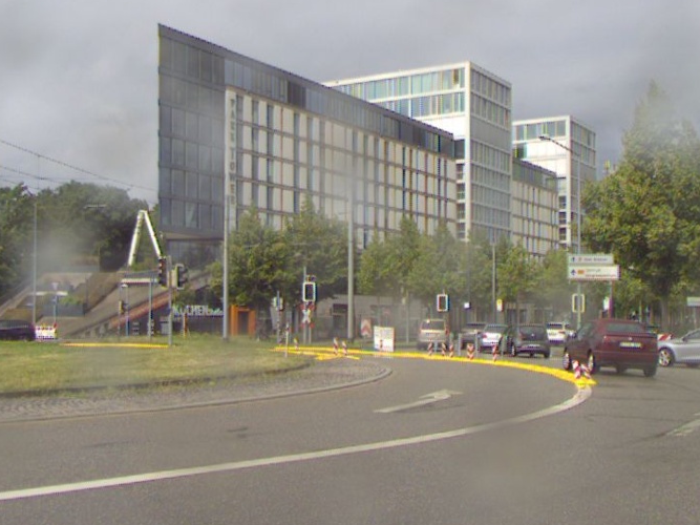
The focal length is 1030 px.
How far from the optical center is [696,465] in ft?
32.3

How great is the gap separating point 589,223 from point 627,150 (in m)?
5.15

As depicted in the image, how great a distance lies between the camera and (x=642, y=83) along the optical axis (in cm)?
6343

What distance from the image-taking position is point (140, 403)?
1411cm

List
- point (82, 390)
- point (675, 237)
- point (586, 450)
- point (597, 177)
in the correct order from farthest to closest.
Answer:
point (597, 177) > point (675, 237) > point (82, 390) > point (586, 450)

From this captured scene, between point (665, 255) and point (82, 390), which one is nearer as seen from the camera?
point (82, 390)

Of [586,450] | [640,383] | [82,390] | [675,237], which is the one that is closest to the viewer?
[586,450]

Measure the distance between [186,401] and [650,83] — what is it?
177 feet

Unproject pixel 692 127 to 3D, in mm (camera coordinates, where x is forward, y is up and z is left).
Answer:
(62012, 7402, -19557)

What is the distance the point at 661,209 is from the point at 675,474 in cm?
5131

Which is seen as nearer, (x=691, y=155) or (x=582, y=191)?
(x=691, y=155)

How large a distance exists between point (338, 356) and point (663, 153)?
33559 millimetres

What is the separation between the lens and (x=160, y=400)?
14.5 m

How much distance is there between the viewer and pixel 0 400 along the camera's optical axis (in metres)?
13.2

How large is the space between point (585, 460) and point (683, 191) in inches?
2045

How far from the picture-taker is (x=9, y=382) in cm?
1497

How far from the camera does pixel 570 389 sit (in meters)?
23.8

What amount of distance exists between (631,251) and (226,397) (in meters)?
48.7

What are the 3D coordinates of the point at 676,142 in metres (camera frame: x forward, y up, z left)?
(60.31, 6.44, -18.20)

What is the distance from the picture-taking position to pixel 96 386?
1555 cm

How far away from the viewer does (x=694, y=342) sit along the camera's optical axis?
117 feet

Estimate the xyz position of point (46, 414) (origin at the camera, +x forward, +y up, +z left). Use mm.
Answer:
(12757, -1846, 3840)

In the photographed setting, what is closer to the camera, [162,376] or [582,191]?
[162,376]
